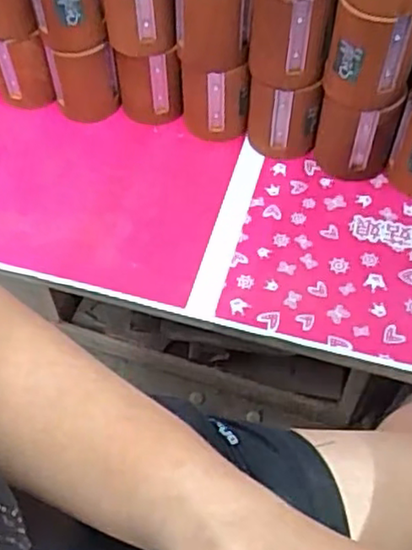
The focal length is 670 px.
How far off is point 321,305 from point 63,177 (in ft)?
1.038

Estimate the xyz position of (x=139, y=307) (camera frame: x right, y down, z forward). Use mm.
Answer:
(-66, 31, 653)

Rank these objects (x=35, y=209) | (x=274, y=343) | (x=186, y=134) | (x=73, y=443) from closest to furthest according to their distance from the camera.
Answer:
(x=73, y=443), (x=274, y=343), (x=35, y=209), (x=186, y=134)

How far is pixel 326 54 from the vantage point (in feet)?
2.128

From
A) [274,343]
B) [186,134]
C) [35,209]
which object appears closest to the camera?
[274,343]

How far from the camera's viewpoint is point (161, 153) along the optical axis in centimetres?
77.4

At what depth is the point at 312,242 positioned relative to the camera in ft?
2.292

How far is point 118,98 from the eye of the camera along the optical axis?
783mm

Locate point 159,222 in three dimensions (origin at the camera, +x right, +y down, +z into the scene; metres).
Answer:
(-0.051, -0.056, 0.704)

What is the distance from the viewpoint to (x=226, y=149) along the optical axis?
77.0cm

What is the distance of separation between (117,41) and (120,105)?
90 mm

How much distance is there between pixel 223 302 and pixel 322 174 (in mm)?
205

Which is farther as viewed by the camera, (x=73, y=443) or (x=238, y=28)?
(x=238, y=28)

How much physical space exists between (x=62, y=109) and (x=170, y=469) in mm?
658

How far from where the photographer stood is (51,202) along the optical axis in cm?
71.9

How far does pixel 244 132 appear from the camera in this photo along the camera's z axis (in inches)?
30.05

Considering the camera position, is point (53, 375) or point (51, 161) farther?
point (51, 161)

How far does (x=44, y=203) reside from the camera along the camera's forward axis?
0.718 metres

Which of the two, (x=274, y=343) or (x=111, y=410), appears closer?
(x=111, y=410)

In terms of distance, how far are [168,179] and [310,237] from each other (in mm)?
170

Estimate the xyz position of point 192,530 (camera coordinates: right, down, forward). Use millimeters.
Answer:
(-4, 79, 209)

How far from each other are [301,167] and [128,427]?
22.29 inches

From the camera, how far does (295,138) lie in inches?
29.15
